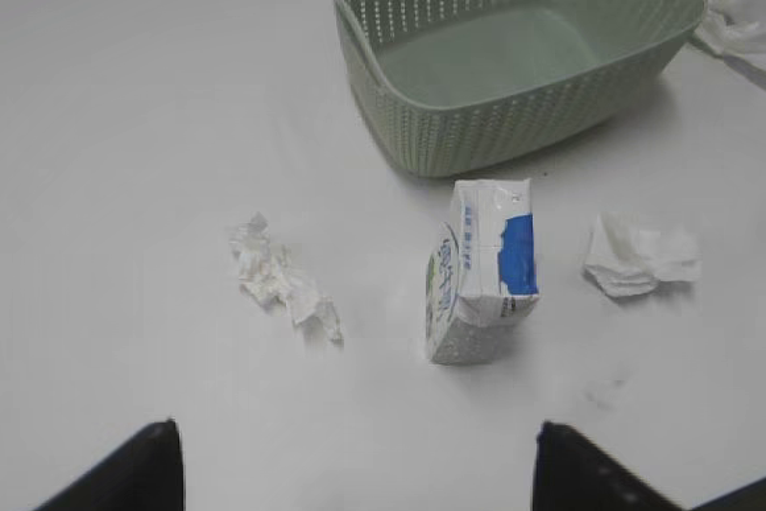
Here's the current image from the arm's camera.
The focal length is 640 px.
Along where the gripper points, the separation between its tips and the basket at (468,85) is 396 millimetres.
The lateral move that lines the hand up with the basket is 83 millimetres to the right.
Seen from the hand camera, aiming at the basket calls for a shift up.
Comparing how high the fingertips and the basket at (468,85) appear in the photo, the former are lower.
